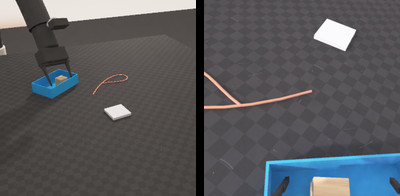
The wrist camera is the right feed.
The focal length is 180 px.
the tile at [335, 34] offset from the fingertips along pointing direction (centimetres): 13
